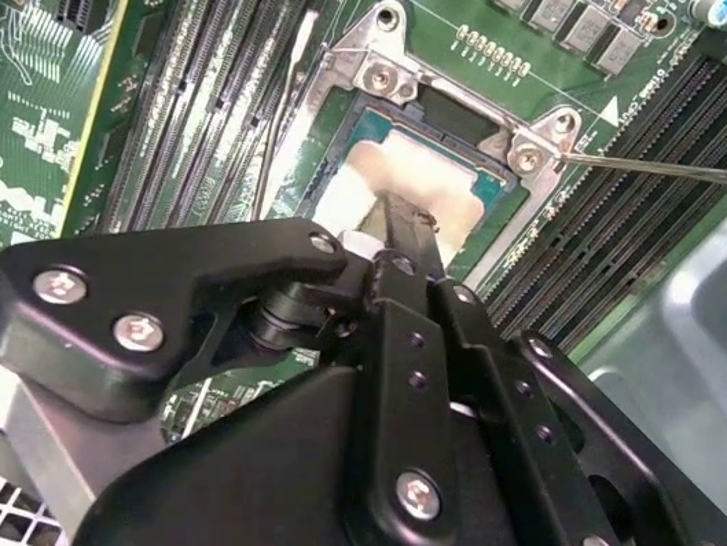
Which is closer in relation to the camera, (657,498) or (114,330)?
(114,330)

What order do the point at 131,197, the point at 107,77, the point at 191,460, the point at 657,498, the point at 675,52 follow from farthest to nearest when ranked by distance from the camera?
the point at 131,197 > the point at 675,52 > the point at 107,77 > the point at 657,498 > the point at 191,460

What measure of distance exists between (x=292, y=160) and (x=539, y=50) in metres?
0.07

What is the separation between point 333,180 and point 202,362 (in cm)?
7.2

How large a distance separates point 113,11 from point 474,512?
0.14 m

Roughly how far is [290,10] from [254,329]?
8.2 cm

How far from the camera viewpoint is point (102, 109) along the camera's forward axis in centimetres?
11.9

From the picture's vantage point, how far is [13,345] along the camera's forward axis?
0.06m

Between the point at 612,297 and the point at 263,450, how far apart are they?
15.0cm

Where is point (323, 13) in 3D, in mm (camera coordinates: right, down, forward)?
(-10, -65, 135)

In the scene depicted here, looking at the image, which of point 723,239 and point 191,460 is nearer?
point 191,460

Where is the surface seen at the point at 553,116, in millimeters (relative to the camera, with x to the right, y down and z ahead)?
(52, -43, 148)

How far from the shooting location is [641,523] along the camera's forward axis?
93mm

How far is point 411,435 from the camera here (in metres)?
0.07

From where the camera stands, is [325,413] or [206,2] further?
[206,2]

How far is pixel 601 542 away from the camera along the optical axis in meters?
0.07

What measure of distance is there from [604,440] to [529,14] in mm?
99

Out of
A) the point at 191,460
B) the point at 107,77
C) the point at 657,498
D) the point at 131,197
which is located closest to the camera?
the point at 191,460

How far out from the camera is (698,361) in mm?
160

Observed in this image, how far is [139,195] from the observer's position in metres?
0.16

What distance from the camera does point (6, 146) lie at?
15.5cm

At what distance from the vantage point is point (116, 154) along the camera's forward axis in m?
0.15

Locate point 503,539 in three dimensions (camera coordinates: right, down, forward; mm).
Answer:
(18, 35, 72)
